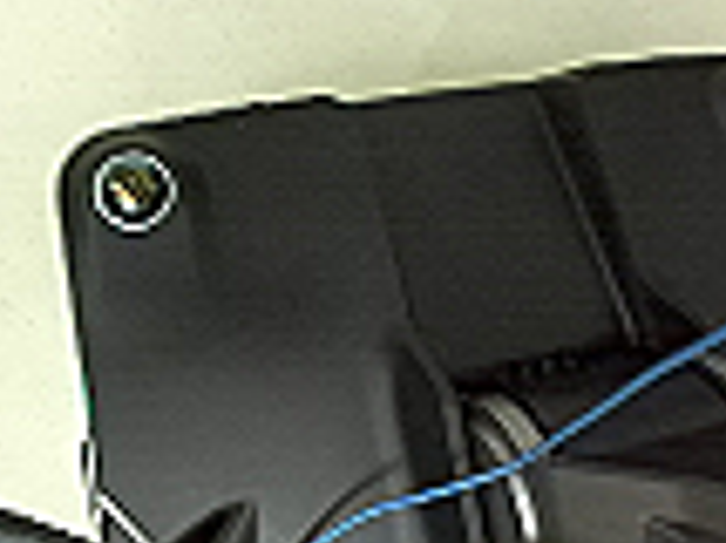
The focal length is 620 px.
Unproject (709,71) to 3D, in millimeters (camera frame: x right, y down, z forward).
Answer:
(299, -174, 543)

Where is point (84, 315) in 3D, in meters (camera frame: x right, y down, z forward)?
(-0.183, 0.029, 0.398)

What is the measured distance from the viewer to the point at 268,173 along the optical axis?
44.0 centimetres

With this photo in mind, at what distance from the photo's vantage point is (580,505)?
0.32 metres

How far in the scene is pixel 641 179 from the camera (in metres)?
0.51

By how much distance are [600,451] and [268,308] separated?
0.728ft

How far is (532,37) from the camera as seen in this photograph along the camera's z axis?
0.84 meters

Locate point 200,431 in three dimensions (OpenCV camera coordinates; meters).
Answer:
(-0.106, 0.104, 0.399)

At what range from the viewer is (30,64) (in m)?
0.67

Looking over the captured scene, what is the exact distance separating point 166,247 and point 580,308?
32.1cm

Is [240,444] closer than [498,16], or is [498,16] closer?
[240,444]

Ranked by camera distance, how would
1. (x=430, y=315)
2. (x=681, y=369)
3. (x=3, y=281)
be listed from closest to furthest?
(x=681, y=369), (x=430, y=315), (x=3, y=281)

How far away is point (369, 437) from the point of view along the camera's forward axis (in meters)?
0.41

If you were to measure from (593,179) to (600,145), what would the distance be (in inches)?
1.09

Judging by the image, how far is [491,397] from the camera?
0.38 metres

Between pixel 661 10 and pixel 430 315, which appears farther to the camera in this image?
pixel 661 10

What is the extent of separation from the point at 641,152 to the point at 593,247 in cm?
8.7

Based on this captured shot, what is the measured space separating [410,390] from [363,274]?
86 millimetres

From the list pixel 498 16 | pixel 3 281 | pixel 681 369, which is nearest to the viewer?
pixel 681 369

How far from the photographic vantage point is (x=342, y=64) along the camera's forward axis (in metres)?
0.77

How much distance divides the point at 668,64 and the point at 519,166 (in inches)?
6.19

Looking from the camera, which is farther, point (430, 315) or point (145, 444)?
point (430, 315)

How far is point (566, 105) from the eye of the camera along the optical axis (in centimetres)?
52.6
